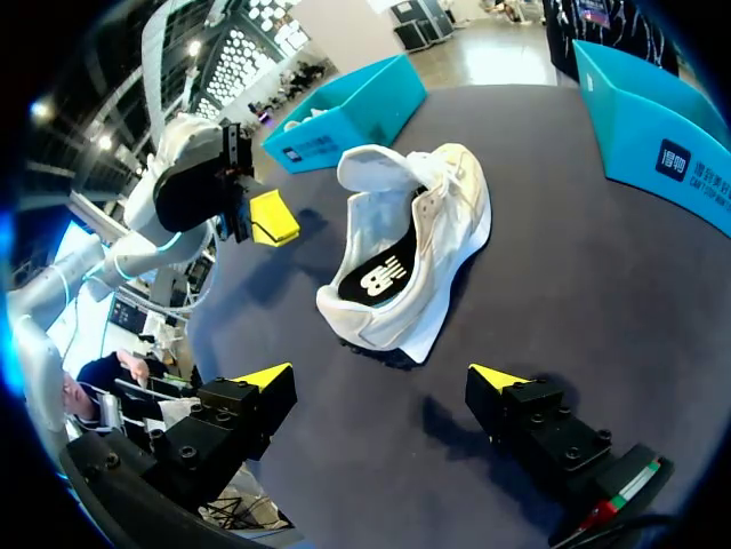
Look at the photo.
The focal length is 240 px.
The shoe @ column 451, row 229 and the spot at pixel column 335, row 422 differ in depth, and the closer of them is the shoe @ column 451, row 229.
The spot at pixel column 268, row 333 and the spot at pixel column 218, row 150 differ in depth, and the closer of them is the spot at pixel column 218, row 150.
The spot at pixel column 523, row 191 and the spot at pixel column 424, row 129 differ in depth, and the closer of them is the spot at pixel column 523, row 191.
As the crow flies, the spot at pixel column 218, row 150 to the shoe @ column 451, row 229 is 25 centimetres.
Measured in 3D, the distance from the spot at pixel column 424, row 129 to the spot at pixel column 268, row 333 is 50 centimetres.
The straight-line distance between the spot at pixel column 399, row 421 and the spot at pixel column 528, row 284 is 20 centimetres.
By my estimate, the spot at pixel column 399, row 421 is 23 centimetres from the camera.
